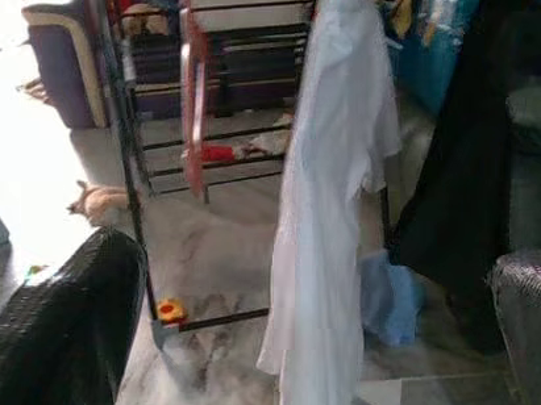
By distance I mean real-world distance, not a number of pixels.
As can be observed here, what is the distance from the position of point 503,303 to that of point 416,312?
108.4cm

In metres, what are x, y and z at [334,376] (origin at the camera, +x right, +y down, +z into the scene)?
(0.087, 0.235, 0.700)

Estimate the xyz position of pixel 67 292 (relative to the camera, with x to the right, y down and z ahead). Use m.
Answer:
(-0.028, 0.012, 0.072)

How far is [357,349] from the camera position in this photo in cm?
82.1

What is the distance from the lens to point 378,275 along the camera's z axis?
1175 mm

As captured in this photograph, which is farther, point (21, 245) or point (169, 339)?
point (21, 245)

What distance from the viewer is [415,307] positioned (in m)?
1.131

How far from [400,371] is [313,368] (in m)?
0.448

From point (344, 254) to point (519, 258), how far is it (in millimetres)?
622

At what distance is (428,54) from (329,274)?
1.893 ft

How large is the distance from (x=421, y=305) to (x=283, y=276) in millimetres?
642

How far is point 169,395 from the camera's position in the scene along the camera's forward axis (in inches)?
38.56

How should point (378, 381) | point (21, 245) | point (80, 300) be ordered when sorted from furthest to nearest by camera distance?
point (21, 245)
point (378, 381)
point (80, 300)

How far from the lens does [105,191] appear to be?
1488mm

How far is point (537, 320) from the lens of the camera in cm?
8.4

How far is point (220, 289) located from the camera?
124.0cm

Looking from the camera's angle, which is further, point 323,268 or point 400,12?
point 400,12

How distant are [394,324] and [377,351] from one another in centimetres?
7.2

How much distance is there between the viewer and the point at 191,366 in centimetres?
104.1

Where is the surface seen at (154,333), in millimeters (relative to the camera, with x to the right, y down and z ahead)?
(-240, 273, 1091)

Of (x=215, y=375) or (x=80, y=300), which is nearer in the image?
(x=80, y=300)

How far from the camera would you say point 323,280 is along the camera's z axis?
2.077 feet

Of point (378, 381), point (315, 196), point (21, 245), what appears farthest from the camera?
point (21, 245)
